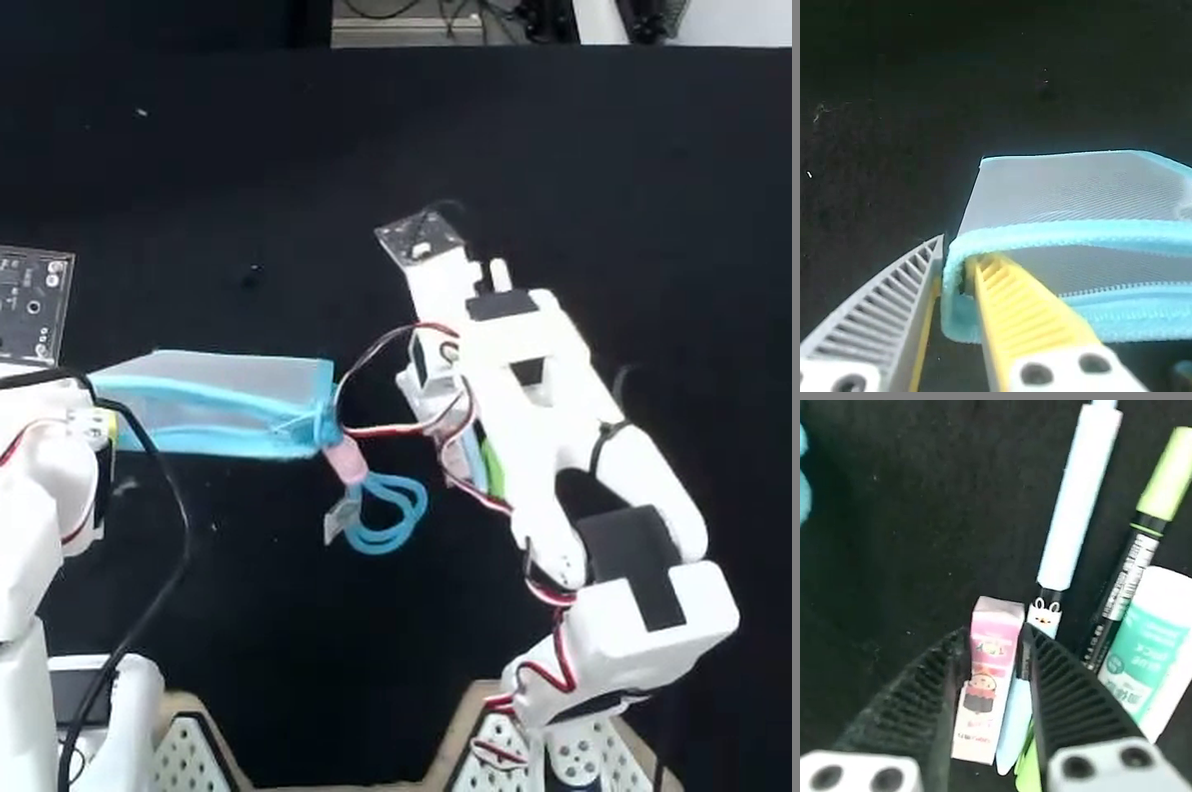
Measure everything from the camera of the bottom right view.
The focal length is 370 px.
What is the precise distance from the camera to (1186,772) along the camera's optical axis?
155 mm

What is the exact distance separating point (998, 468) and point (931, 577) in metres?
0.043

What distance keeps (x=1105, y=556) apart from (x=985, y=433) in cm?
5.5

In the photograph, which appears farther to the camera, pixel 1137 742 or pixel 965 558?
pixel 965 558

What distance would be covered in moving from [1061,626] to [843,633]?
3.16 inches

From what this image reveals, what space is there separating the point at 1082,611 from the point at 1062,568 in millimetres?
20

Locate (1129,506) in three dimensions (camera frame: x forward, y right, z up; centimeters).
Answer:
(11.8, 4.3, 2.9)

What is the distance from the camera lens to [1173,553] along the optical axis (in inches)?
4.79

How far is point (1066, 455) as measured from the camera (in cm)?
11.4

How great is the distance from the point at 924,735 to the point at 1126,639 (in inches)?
2.80

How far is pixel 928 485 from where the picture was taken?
0.119 metres

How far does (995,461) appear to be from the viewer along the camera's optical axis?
0.115m

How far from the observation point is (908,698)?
100mm

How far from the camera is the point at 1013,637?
12.7cm

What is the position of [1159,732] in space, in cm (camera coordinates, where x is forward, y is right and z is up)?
(13.7, 6.1, -5.1)

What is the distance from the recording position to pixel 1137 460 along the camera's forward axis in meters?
0.112

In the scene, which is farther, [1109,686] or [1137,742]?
[1109,686]

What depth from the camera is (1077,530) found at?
0.384 ft

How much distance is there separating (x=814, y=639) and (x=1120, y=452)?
0.125m

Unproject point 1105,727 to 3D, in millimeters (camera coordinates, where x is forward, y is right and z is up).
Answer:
(88, 26, -32)
